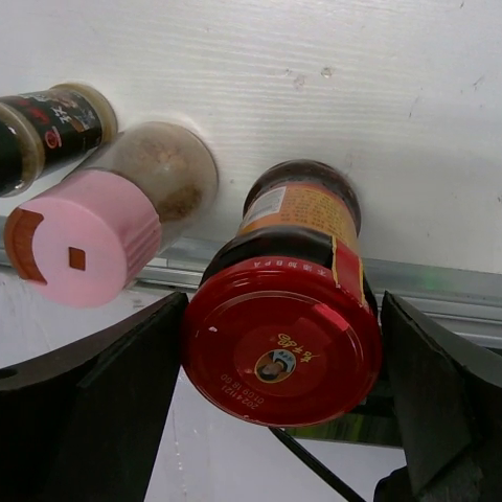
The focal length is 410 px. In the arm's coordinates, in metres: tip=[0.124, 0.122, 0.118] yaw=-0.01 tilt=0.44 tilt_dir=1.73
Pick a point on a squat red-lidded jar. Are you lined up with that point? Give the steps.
Squat red-lidded jar: at (282, 337)
Where the gripper would land: (285, 302)
Error right in the image ≈ 0.003 m
Error up in the image ≈ 0.007 m, ignoring height (the point only appears below the landing spot because of the viewpoint)
Image right, in the arm's axes = (cos(yaw), sin(yaw)) = (cos(-0.01), sin(-0.01)) = (1.000, -0.010)
Image up, in the arm's axes = (-sin(yaw), cos(yaw)) = (0.010, 1.000)
Move = error right × image right + error up × image up = 0.003 × (1.000, -0.010) + 0.007 × (0.010, 1.000) = (0.003, 0.007) m
Goal = tip + move = (0.124, 0.122) + (0.003, 0.007) = (0.127, 0.129) m
Distance to move = √(0.003² + 0.007²) = 0.008 m
Lined up (within 0.02 m)? 0.008 < 0.02, so yes
